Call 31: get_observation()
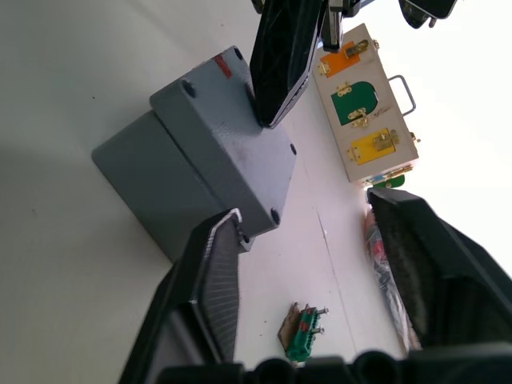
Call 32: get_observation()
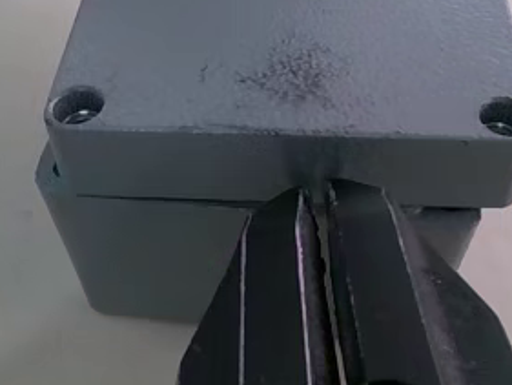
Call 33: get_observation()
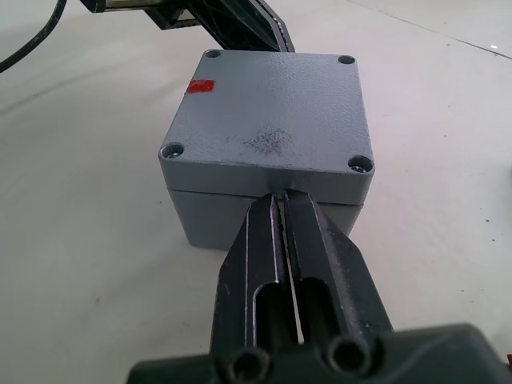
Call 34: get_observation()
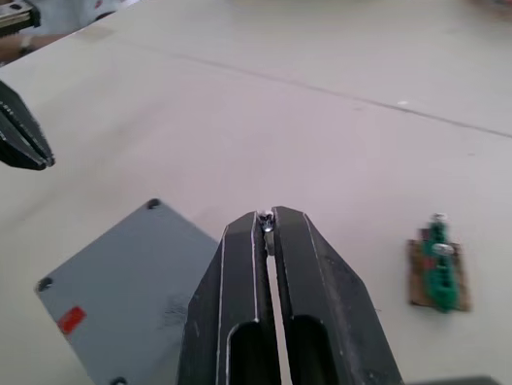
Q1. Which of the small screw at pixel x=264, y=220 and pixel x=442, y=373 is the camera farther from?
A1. pixel x=442, y=373

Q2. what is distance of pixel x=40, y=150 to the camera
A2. 17.0 centimetres

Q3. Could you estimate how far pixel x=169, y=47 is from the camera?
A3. 48.2 centimetres

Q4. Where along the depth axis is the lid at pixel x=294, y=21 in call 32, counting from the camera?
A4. 10.8 centimetres

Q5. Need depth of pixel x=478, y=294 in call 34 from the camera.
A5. 18.6 centimetres

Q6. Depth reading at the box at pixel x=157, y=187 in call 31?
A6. 12.1 centimetres

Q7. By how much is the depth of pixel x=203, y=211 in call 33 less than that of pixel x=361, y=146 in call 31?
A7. 48.0 centimetres

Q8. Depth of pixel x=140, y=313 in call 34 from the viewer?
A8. 14.0 centimetres

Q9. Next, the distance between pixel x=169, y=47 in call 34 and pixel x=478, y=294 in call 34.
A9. 43.6 centimetres

